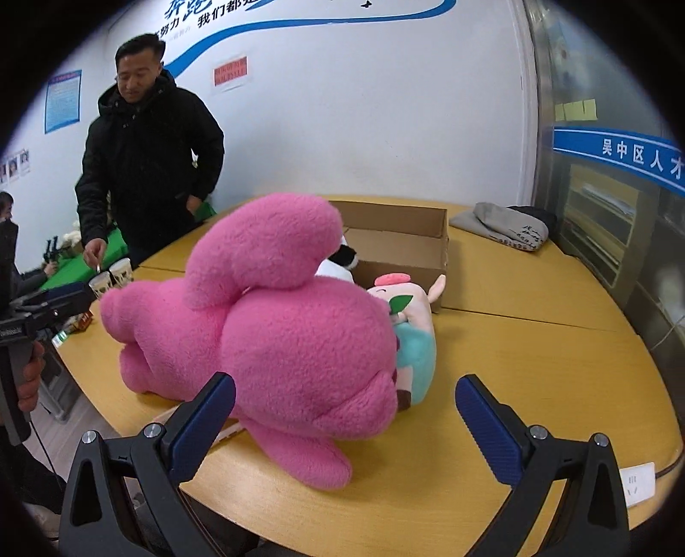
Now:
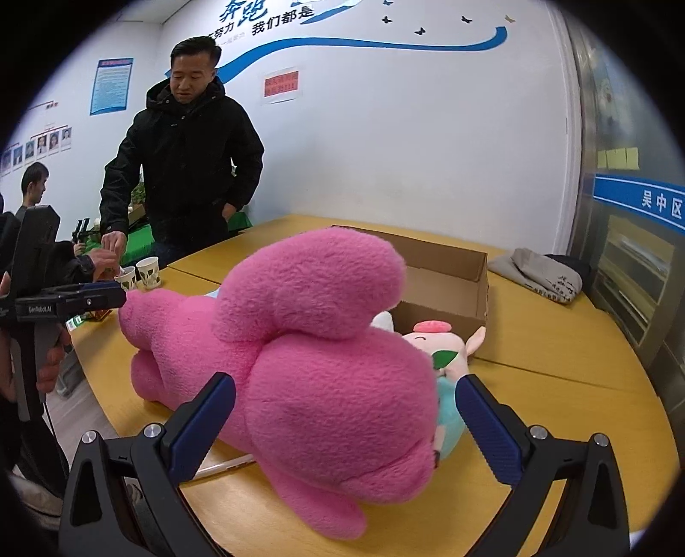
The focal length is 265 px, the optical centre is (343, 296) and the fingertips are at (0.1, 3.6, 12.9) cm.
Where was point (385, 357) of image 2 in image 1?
[333, 298]
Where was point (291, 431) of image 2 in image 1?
[261, 377]
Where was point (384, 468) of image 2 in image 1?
[348, 401]
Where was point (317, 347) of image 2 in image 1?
[274, 298]
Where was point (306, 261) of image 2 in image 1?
[254, 224]
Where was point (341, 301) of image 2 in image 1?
[286, 253]
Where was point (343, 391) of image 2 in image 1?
[298, 331]
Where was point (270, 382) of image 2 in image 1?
[238, 336]
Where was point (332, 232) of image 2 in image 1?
[274, 196]
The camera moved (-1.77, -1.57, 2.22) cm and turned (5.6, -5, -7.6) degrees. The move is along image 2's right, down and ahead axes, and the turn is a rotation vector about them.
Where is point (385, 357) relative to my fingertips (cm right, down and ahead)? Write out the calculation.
Same point in image 1: (333, 298)
Lens distortion: small
Corrected for the turn = (333, 298) rotated by (-5.6, 5, 7.6) degrees = (354, 324)
Shift in y = 324 − 357 = -33 px
Pixels from centre = 324 − 296 = 28 px
Depth = (focal length × move down − pixels from centre × move ahead) ÷ shift = (265 × (-1.57) − 28 × 2.22) ÷ (-33) = (-416.05 − 62.16) ÷ (-33) = -478.21 ÷ (-33) = 14.5 cm
Right of the camera ≈ 2.4 cm
Down from the camera ≈ 3.5 cm
Offset = (right, down, depth) − fingertips = (2.4, 3.5, 14.5) − (0.1, 3.6, 12.9) = (2.3, -0.1, 1.6) cm
If I closed now, would that point be between the fingertips? no
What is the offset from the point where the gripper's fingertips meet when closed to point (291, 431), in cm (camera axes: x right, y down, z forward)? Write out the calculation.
Same point in image 1: (261, 377)
Lens distortion: too large to triangulate
Depth by eye ≈ 13.3 cm
Right of the camera ≈ -2.9 cm
Down from the camera ≈ 7.6 cm
Offset = (right, down, depth) − fingertips = (-2.9, 7.6, 13.3) − (0.1, 3.6, 12.9) = (-3.0, 4.0, 0.4) cm
If I closed now, would that point be between the fingertips? no
